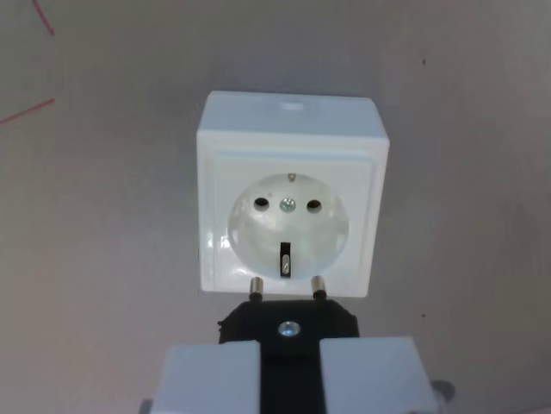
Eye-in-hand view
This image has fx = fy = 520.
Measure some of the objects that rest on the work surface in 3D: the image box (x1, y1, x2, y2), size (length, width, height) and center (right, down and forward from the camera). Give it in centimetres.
1. white power socket: [197, 91, 389, 297], [5.8, 5.7, 5.3], [0.4, -0.7, 18.9] cm

